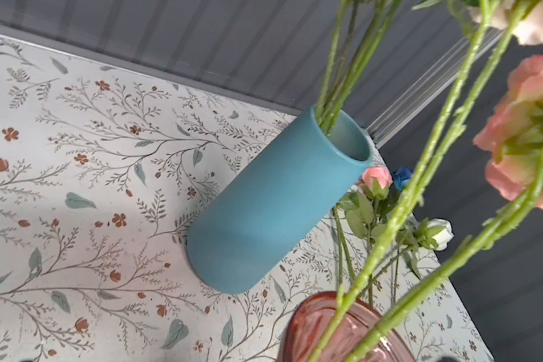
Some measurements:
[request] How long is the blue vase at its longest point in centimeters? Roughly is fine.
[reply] roughly 22 cm
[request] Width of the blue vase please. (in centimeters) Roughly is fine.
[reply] roughly 8 cm
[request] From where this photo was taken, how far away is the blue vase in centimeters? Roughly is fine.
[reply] roughly 37 cm
